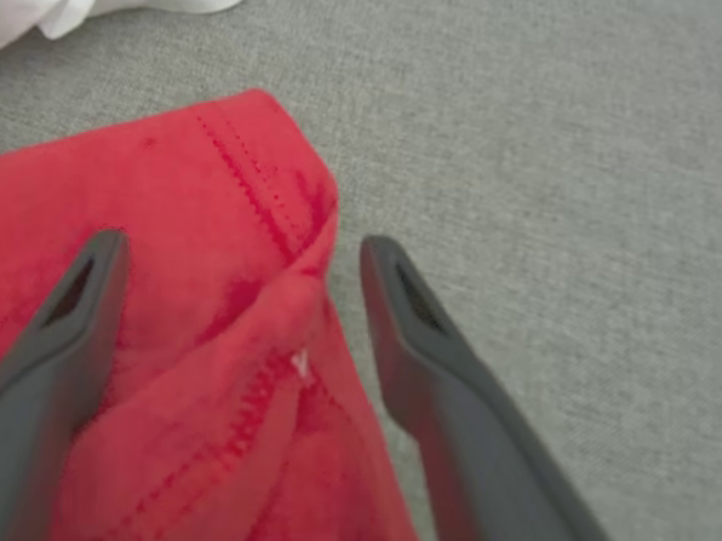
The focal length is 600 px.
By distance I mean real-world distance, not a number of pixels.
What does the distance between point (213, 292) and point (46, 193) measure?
1.47 inches

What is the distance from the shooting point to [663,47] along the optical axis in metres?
0.186

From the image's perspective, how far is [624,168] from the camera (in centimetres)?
16.2

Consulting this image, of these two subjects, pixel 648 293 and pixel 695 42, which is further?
pixel 695 42

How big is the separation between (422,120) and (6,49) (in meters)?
0.102

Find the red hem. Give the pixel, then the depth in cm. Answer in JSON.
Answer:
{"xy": [253, 153], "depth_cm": 12.4}

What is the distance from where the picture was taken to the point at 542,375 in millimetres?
136

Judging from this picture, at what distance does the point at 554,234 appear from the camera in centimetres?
14.9

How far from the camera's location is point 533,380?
0.443ft

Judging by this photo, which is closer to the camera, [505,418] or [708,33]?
[505,418]

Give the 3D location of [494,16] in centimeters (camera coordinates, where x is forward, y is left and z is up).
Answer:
(17.1, -3.8, 7.2)

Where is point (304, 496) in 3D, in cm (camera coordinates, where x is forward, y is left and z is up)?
(10.5, 1.0, -3.9)

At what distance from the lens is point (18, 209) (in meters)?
0.100

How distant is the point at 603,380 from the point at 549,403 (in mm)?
14

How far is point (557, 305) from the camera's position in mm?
143

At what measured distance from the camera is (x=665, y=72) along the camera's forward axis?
0.182m

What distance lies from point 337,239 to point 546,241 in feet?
0.165

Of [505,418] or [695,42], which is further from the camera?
[695,42]
